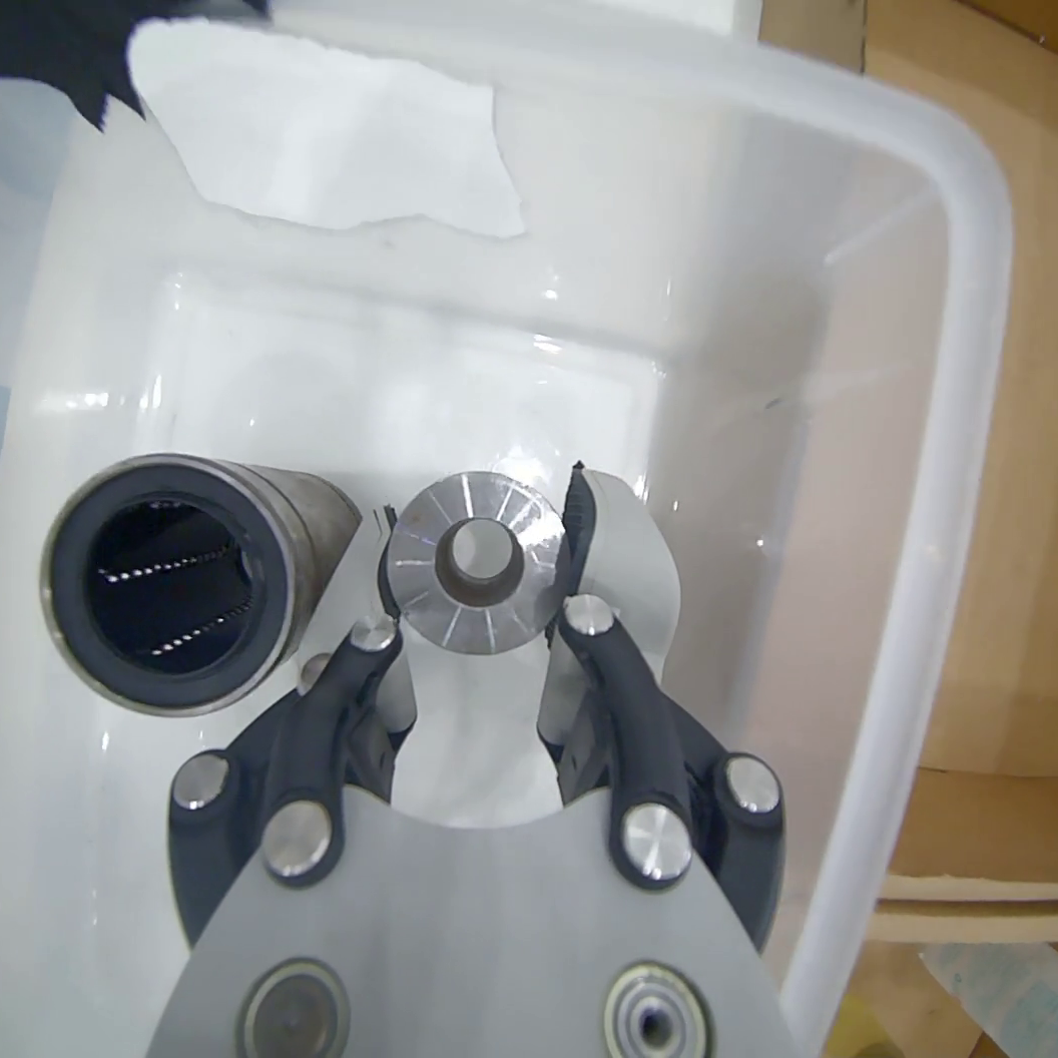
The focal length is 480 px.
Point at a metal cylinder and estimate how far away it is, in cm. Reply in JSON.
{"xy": [129, 596], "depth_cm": 9.6}
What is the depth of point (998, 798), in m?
0.15
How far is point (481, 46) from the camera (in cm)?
6.6
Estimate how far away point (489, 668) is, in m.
0.17
